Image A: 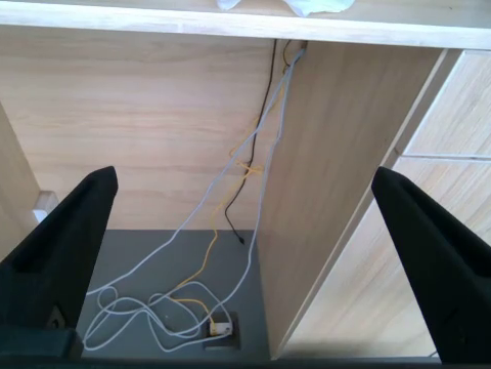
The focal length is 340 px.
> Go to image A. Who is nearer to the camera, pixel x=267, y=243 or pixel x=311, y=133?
pixel x=311, y=133
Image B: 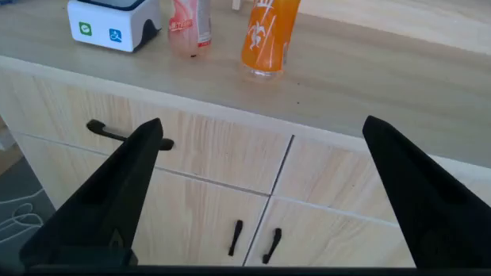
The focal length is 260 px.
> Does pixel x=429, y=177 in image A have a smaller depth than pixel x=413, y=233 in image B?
no
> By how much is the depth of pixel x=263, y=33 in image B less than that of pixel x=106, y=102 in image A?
0.535 metres
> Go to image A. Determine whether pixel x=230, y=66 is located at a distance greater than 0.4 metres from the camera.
yes
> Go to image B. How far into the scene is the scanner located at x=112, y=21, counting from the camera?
0.341 metres
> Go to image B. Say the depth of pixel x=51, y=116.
0.367 metres
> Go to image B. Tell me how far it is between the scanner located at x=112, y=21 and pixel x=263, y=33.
0.203 metres
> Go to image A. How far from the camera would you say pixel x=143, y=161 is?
1.004 metres
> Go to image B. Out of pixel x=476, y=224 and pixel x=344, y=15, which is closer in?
pixel x=476, y=224
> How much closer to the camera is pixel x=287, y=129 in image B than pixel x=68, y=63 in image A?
0.469 metres
